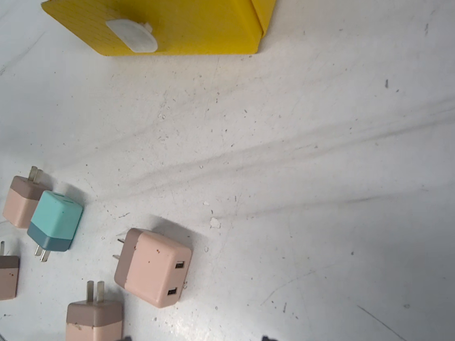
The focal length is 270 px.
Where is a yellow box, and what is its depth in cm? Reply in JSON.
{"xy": [203, 1], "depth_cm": 16.3}
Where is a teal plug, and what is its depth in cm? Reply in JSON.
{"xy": [58, 212], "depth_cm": 25.5}
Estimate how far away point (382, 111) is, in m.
0.154
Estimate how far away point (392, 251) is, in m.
0.141
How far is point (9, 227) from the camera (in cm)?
34.2
